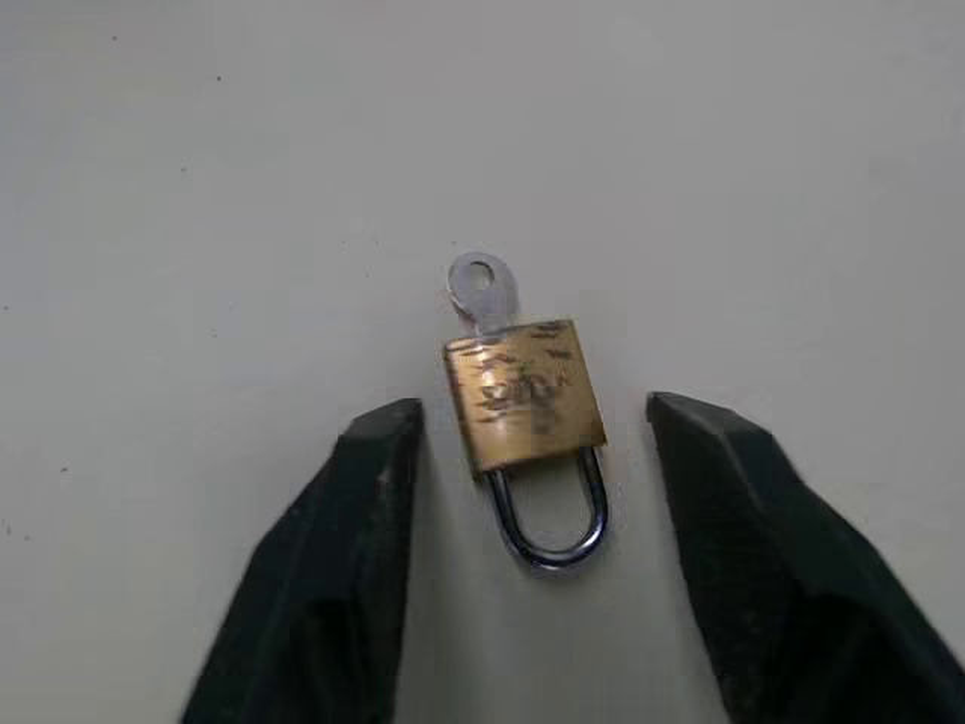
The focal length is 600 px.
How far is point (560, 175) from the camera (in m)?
0.13
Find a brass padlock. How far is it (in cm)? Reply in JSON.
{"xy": [523, 395], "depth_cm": 9.9}
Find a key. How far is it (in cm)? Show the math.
Position in the image: (480, 291)
Opposite edges: (452, 301), (514, 280)
Apparent size = √((514 - 452)² + (301 - 280)²) = 65 px
True size ≈ 1.3 cm
Distance from the camera = focal length · true size / apparent size = 600 · 1.3 / 65 = 12.0 cm
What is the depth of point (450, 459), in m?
0.11
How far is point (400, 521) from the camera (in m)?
0.09
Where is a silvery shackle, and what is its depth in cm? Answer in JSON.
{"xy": [554, 518], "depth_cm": 10.5}
